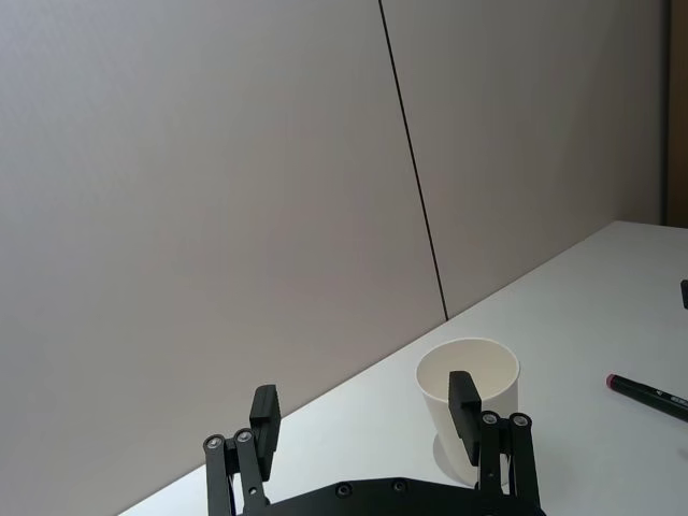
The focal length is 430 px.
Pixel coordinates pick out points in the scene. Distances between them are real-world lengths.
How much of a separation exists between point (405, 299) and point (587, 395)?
24.5 centimetres

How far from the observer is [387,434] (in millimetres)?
464

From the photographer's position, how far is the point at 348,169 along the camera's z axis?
516mm

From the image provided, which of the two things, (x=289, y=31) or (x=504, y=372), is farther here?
(x=289, y=31)

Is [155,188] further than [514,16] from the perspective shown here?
No

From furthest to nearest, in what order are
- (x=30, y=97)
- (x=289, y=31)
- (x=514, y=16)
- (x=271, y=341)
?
(x=514, y=16), (x=271, y=341), (x=289, y=31), (x=30, y=97)

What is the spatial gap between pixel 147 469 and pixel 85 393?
0.117 meters

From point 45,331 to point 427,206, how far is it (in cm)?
45.9

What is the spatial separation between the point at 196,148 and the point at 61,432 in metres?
0.314

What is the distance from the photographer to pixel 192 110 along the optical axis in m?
0.419

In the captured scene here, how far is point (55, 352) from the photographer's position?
0.402 metres

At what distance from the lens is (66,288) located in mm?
396

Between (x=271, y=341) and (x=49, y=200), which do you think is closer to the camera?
(x=49, y=200)

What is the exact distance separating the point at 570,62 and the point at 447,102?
0.837 ft

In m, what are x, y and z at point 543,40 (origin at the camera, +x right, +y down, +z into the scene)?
(0.293, -0.313, 0.623)

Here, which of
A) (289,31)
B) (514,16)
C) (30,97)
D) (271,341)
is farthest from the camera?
(514,16)

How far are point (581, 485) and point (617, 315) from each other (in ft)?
0.910

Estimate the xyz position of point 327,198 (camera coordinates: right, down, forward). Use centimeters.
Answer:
(-2.2, -6.4, 51.0)

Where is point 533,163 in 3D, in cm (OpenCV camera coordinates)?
(29.7, -13.9, 66.7)

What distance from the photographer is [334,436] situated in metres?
0.479

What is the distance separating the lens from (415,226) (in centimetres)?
58.1

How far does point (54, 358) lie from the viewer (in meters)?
0.403

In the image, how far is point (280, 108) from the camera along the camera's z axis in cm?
46.1
